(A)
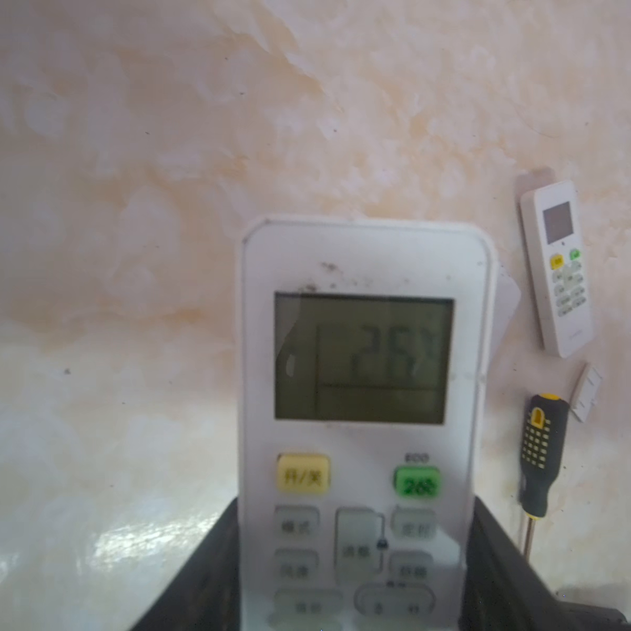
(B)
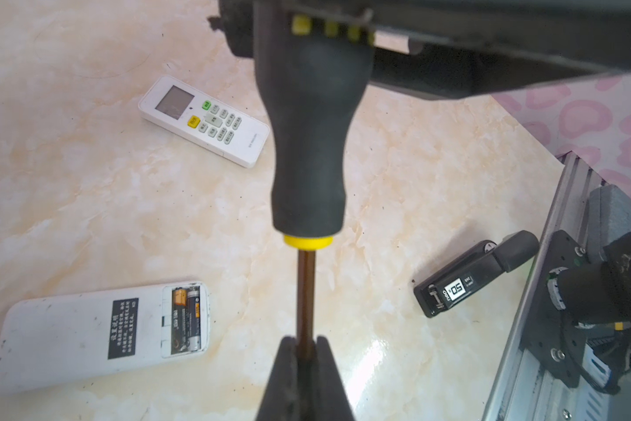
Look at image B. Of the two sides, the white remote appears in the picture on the left.
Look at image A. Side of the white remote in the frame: right.
